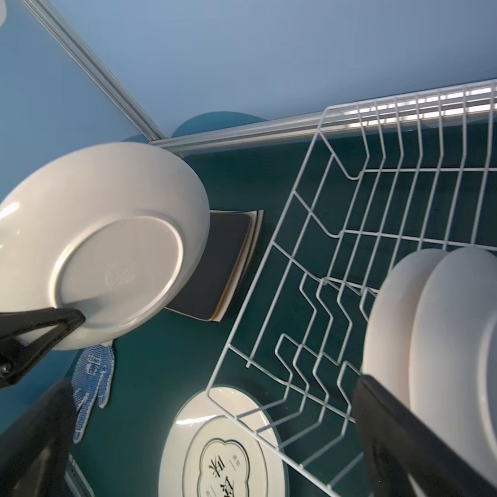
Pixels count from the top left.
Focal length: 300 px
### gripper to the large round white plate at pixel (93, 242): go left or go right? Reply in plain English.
Left, no doubt.

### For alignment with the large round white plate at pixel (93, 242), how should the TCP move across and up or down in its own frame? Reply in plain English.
Move 83 millimeters left and 27 millimeters down.

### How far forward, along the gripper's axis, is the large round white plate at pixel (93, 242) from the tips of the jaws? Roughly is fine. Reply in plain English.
Around 133 millimeters forward.

